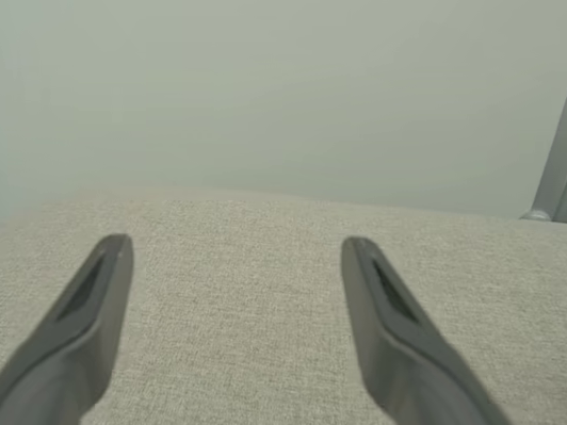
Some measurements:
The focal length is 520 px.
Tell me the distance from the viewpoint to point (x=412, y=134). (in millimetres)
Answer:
711
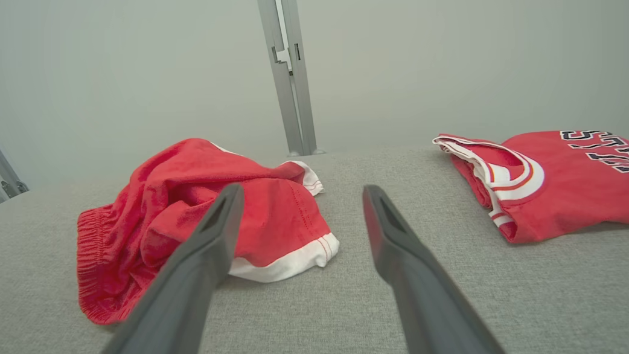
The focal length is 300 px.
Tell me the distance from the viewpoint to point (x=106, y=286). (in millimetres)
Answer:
230
